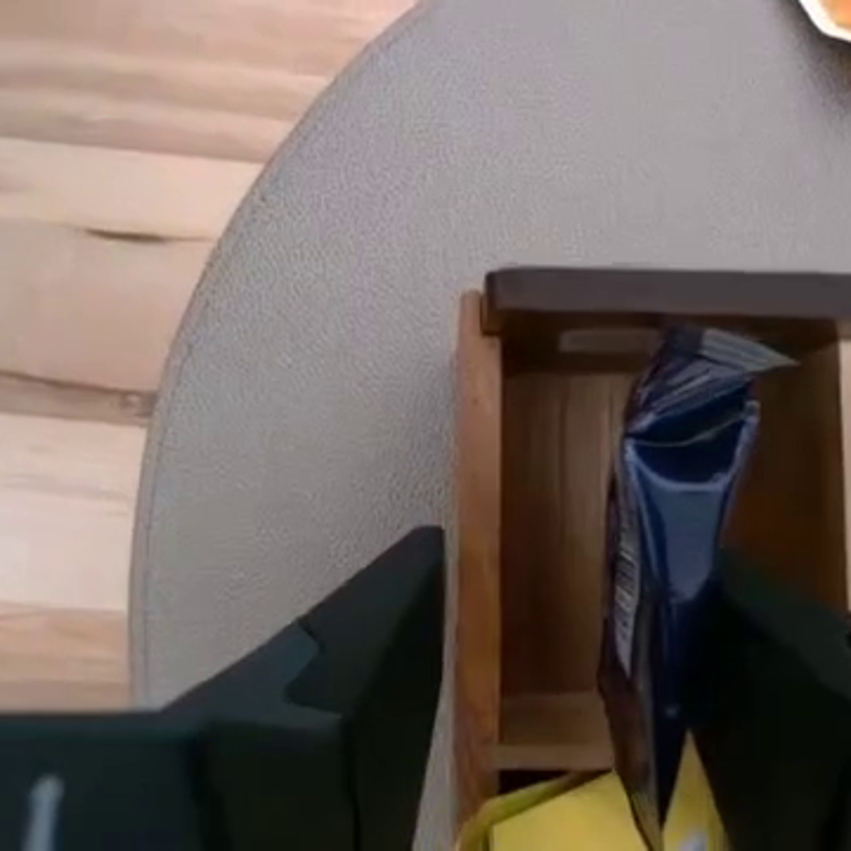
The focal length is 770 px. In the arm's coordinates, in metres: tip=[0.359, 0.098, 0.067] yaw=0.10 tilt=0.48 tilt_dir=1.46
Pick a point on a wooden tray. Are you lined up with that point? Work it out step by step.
Wooden tray: at (478, 495)
Spot straight below the gripper: (500, 552)
Error right in the image ≈ -0.009 m
Error up in the image ≈ 0.011 m
Image right, in the arm's axes = (cos(yaw), sin(yaw)) = (cos(0.10), sin(0.10)) = (0.995, 0.100)
Image up, in the arm's axes = (-sin(yaw), cos(yaw)) = (-0.100, 0.995)
Move = error right × image right + error up × image up = -0.009 × (0.995, 0.100) + 0.011 × (-0.100, 0.995) = (-0.010, 0.010) m
Goal = tip + move = (0.359, 0.098) + (-0.010, 0.010) = (0.349, 0.108) m
Distance to move = √((-0.010)² + 0.010²) = 0.014 m
Lined up (within 0.02 m)? 0.014 < 0.02, so yes
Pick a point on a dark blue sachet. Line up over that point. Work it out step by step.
Dark blue sachet: at (672, 556)
Spot straight below the gripper: (500, 552)
Error right in the image ≈ 0.005 m
Error up in the image ≈ 0.002 m
Image right, in the arm's axes = (cos(yaw), sin(yaw)) = (cos(0.10), sin(0.10)) = (0.995, 0.100)
Image up, in the arm's axes = (-sin(yaw), cos(yaw)) = (-0.100, 0.995)
Move = error right × image right + error up × image up = 0.005 × (0.995, 0.100) + 0.002 × (-0.100, 0.995) = (0.005, 0.002) m
Goal = tip + move = (0.359, 0.098) + (0.005, 0.002) = (0.364, 0.100) m
Distance to move = √(0.005² + 0.002²) = 0.005 m
Lined up to begin with (within 0.02 m)? 0.005 < 0.02, so yes
